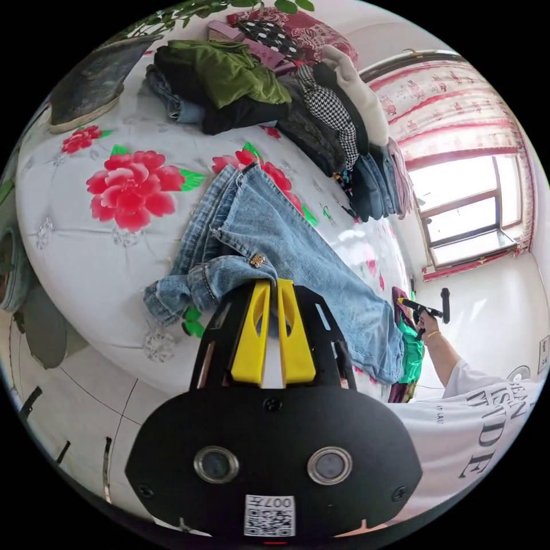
Query: How far would I have to move to get from the surface at (151, 356) to the surface at (305, 179) in a straight line?
Result: approx. 48.8 cm
Query: Which of the surface at (326, 145) and the surface at (148, 248) is the camera farther from?
Result: the surface at (326, 145)
Query: What is the direct line distance between the surface at (148, 248) and the surface at (152, 351)?
Result: approx. 10.5 cm
Query: What's the depth to the surface at (151, 356)?
Result: approx. 11.8 cm
Query: What's the distance to the surface at (295, 348) from the camera position?
Result: approx. 7.3 cm
Query: What depth does the camera see the surface at (305, 179) at?
Result: approx. 39.0 cm
Query: How far is the surface at (152, 351) beyond the surface at (320, 421) as seen from the camera?
Result: approx. 8.0 cm
